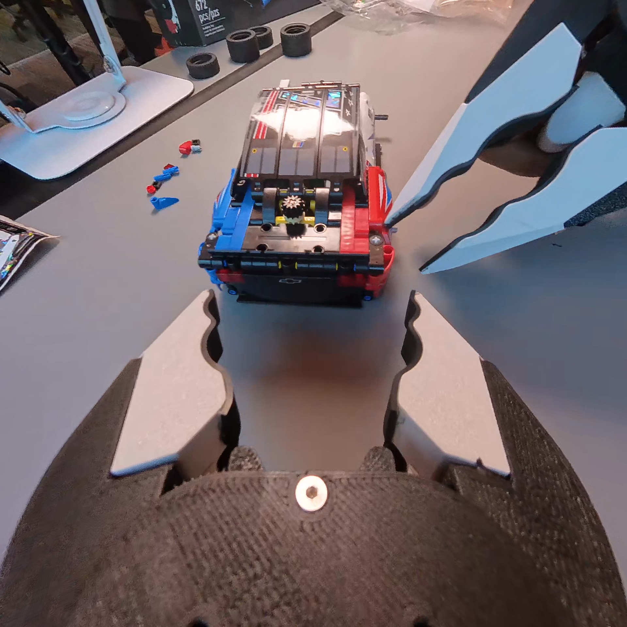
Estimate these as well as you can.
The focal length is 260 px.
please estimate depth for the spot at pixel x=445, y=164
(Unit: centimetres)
about 13.3 centimetres

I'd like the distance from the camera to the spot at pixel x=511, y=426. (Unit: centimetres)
about 6.7 centimetres

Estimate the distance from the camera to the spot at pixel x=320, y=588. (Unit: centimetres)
about 3.9 centimetres

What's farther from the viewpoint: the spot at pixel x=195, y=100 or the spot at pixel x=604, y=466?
the spot at pixel x=195, y=100

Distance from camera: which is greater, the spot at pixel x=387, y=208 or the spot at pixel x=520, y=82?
the spot at pixel x=387, y=208

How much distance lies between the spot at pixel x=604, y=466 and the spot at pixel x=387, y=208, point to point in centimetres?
about 17.6 centimetres

